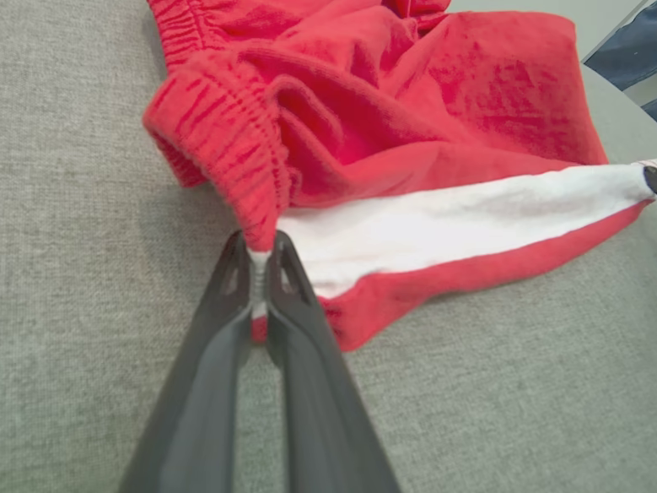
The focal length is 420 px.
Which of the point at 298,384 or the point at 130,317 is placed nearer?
the point at 298,384

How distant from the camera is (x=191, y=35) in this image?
0.141 m

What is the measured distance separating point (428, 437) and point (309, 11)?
17.6 cm

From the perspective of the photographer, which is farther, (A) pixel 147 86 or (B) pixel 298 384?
(A) pixel 147 86

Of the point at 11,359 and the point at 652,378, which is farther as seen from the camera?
the point at 652,378

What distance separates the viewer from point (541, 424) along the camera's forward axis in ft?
0.508

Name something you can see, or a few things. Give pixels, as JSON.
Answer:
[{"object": "garment", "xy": [381, 99]}]

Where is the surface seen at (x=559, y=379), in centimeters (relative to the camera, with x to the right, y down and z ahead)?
(8.4, 4.8, 17.0)

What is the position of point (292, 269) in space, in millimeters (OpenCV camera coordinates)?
(-8, 5, 92)

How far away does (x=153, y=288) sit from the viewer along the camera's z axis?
104 mm

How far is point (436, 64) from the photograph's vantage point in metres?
0.218

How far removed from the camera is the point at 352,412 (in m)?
0.066

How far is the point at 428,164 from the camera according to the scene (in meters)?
0.151

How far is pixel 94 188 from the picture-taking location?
0.356 ft

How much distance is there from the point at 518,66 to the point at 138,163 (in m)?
0.196

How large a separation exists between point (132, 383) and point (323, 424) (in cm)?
5.2

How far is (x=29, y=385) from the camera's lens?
80 millimetres

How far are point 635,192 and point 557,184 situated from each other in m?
0.087
